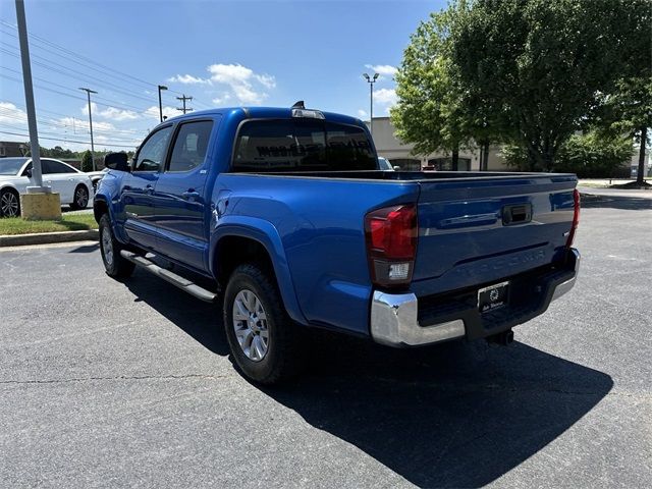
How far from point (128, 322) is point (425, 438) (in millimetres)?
3325

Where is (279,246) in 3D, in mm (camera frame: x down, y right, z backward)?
(10, -295, -3162)

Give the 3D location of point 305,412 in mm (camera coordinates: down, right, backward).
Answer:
(1105, -138, -3277)

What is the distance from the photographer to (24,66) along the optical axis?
10.2 meters

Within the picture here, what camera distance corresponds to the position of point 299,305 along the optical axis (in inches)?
122

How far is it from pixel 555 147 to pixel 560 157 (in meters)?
29.8

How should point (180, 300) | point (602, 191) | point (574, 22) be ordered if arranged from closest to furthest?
1. point (180, 300)
2. point (574, 22)
3. point (602, 191)

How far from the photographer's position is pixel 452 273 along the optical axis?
287 cm

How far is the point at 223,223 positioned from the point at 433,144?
2547 centimetres

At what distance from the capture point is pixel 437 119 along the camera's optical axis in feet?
85.6

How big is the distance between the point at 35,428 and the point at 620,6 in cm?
1967

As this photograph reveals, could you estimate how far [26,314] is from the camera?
524cm

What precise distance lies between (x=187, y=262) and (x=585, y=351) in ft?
11.7

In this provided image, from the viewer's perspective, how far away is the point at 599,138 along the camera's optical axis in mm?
28797

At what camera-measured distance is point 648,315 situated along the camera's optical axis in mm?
5152

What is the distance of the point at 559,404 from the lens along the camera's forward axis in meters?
3.34

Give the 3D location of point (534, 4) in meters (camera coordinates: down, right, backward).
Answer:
(-7.83, 6.80, -16.22)

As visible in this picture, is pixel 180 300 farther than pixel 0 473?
Yes

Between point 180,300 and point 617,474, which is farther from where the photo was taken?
point 180,300

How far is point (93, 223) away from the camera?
1055 centimetres

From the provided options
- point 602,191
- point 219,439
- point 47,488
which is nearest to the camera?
point 47,488

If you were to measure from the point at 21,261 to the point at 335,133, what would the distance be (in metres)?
5.94
